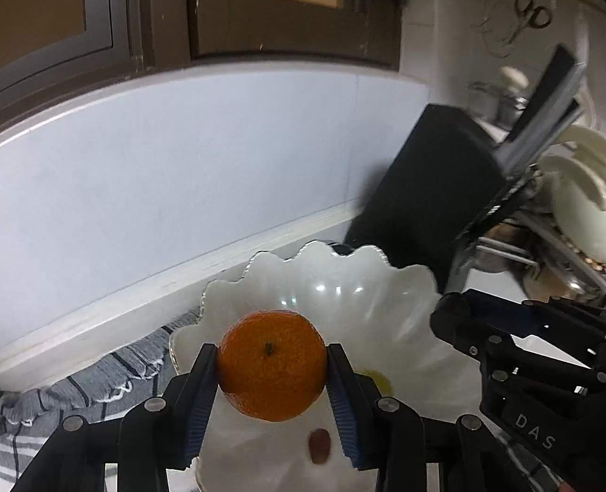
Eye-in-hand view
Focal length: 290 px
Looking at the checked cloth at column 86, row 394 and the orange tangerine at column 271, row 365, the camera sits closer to the orange tangerine.
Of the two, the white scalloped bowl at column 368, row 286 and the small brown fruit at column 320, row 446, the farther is the white scalloped bowl.
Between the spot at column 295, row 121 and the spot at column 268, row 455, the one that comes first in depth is the spot at column 268, row 455.
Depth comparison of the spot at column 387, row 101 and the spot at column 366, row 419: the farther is the spot at column 387, row 101.
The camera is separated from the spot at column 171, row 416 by 6.1 centimeters.
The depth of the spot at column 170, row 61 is 22.3 centimeters.
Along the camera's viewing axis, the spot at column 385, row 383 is 20.6 centimeters out.
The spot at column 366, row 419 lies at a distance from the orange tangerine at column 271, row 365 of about 3.8 centimeters.
